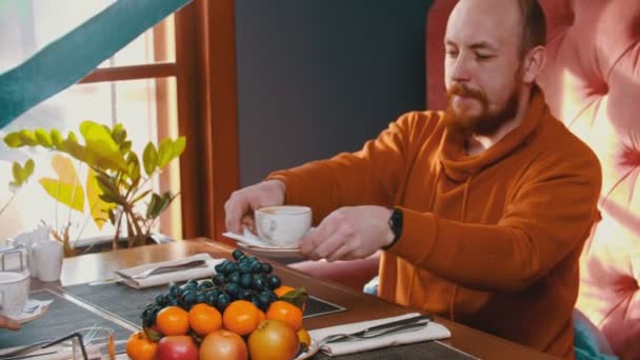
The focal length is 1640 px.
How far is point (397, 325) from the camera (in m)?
2.520
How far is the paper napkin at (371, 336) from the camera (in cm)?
249.6
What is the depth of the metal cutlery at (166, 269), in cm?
291.3
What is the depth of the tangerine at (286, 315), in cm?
230.9
